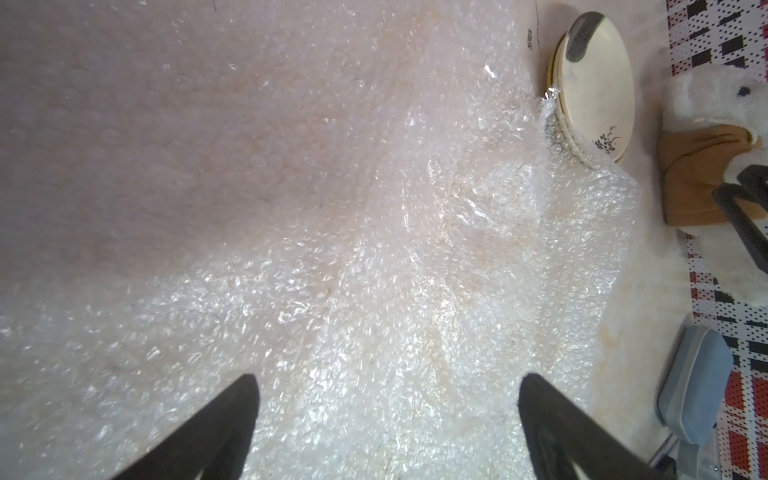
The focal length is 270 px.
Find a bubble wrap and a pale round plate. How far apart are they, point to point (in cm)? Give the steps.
Bubble wrap: pixel (292, 199), depth ≈ 17.8 cm
Pale round plate: pixel (596, 82), depth ≈ 32.6 cm
Offset across the image ≈ 35.1 cm
Depth offset = 32.6 − 17.8 = 14.8 cm
Distance = √(offset across the image² + depth offset²) = √(35.1² + 14.8²) = 38.1 cm
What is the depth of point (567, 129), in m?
0.289
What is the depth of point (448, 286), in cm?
23.5
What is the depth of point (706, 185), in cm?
36.4
